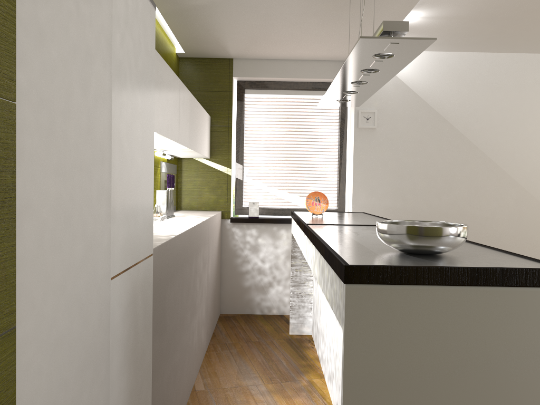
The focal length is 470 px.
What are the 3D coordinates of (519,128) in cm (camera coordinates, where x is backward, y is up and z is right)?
(-477, 76, 254)

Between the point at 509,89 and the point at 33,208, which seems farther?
the point at 509,89

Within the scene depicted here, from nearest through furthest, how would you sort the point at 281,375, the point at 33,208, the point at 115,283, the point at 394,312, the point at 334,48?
the point at 33,208 → the point at 394,312 → the point at 115,283 → the point at 281,375 → the point at 334,48

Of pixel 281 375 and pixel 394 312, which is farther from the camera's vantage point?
pixel 281 375

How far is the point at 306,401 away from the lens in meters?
2.95

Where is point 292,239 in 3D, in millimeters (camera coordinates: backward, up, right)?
(-4255, -333, 204)

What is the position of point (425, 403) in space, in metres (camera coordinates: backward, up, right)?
(-1.35, -0.58, 0.45)

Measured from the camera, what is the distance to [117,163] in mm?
1461

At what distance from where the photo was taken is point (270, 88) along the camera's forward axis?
16.4ft

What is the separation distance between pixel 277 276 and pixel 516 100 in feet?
9.98

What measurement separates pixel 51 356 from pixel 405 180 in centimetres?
424

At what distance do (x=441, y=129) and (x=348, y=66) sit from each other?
106 inches

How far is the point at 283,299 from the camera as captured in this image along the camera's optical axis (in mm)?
4931

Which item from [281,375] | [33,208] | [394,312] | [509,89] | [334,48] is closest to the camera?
[33,208]

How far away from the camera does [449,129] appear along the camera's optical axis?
15.6ft

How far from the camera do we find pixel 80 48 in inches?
45.3

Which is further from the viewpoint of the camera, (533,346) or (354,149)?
(354,149)

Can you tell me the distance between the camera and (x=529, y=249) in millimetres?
4817

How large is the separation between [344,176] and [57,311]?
13.9 feet

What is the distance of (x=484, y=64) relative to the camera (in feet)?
15.6

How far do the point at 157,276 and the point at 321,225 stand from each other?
108 cm

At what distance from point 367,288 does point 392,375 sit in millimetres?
262

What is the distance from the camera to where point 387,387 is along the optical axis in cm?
135
